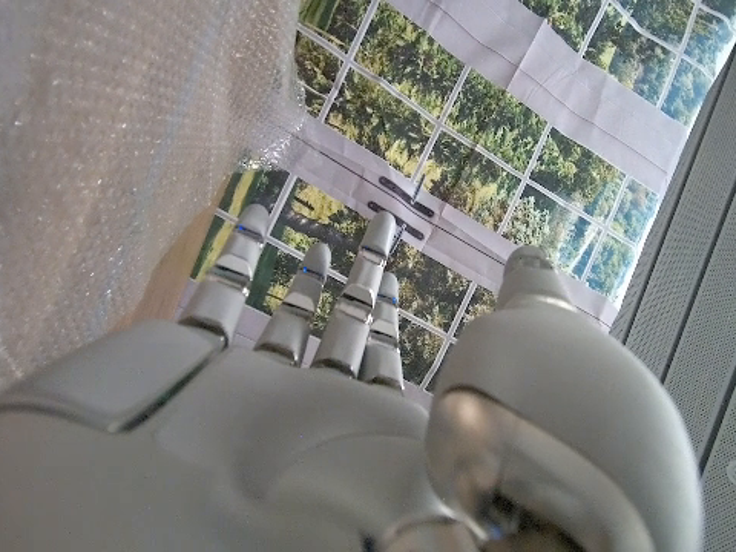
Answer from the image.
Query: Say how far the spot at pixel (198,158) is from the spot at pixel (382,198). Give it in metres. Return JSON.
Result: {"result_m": 0.315}
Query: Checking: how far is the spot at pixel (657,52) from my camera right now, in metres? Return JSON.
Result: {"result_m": 0.696}
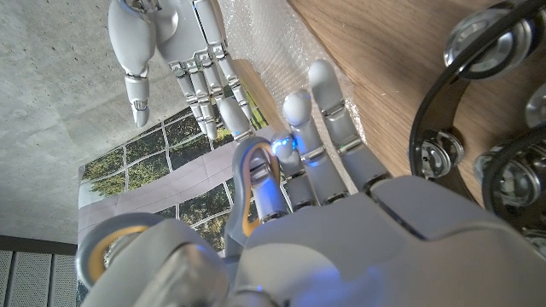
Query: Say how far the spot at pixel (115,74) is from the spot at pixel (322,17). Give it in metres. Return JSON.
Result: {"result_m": 0.883}
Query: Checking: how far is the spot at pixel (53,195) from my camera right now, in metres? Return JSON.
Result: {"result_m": 1.035}
